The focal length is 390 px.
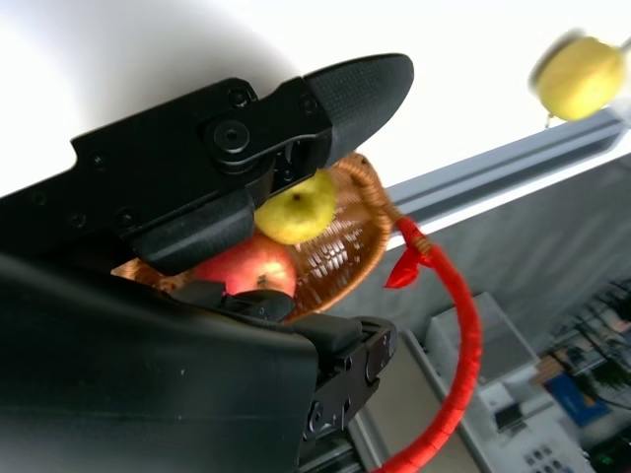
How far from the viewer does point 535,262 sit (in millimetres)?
2349

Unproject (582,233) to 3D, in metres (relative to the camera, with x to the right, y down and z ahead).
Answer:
(1.556, -0.037, 2.268)

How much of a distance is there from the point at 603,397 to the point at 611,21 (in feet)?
12.887

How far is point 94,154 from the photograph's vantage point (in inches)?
2.92

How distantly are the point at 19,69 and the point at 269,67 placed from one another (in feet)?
0.450

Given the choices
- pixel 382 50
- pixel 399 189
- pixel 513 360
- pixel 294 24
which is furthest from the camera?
pixel 513 360

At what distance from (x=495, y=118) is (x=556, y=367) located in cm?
372.3

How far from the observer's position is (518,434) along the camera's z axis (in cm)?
275.1

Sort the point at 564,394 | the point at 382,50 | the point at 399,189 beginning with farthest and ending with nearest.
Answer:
1. the point at 564,394
2. the point at 399,189
3. the point at 382,50

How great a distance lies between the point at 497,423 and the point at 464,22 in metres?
3.029

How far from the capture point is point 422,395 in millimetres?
2456

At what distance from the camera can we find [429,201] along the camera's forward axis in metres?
0.481

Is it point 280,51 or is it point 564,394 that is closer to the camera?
point 280,51

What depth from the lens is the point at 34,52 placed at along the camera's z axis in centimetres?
19.5

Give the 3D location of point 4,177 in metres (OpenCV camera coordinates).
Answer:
(-0.193, -0.038, 0.236)

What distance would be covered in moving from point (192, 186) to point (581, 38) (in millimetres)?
403

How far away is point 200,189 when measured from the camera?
7.7cm

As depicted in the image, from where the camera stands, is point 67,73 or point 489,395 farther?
point 489,395

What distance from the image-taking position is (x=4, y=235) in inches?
2.65

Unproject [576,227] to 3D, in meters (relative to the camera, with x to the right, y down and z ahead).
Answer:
(1.443, -0.068, 2.154)

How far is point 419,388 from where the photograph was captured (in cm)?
247.8

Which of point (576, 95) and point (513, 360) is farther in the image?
point (513, 360)

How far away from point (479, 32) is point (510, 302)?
2822 mm
